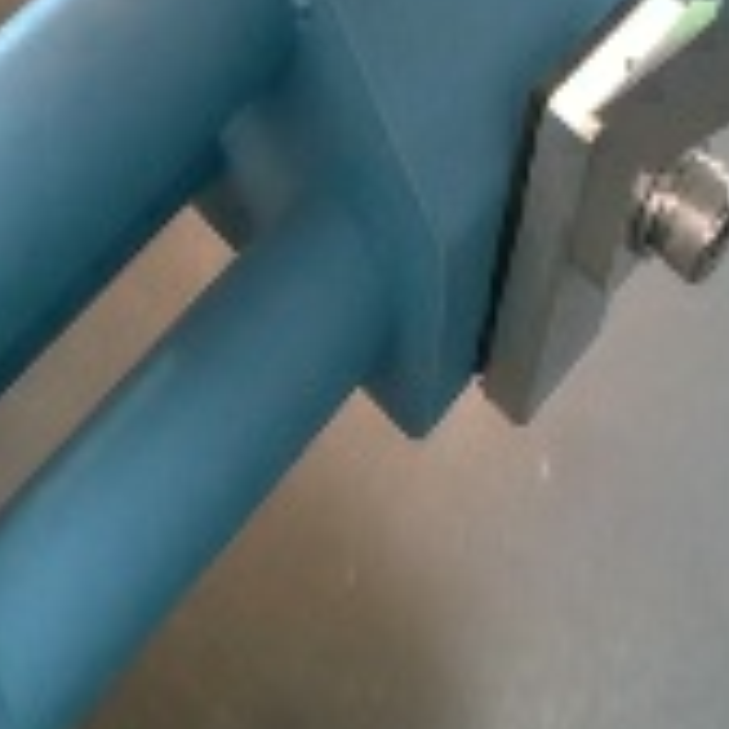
excess range of the surface at x=351, y=499 relative to the surface at x=680, y=138 (centimeters):
9.6
nearer item, the surface at x=648, y=299 vs the surface at x=254, y=280:
surface at x=254, y=280
sensor-to-surface at x=293, y=119 distance (centimeters):
12.5
lens-to-surface at x=274, y=80 distance (centimeters):
12.1
depth of the surface at x=67, y=370 (centimeters):
21.6
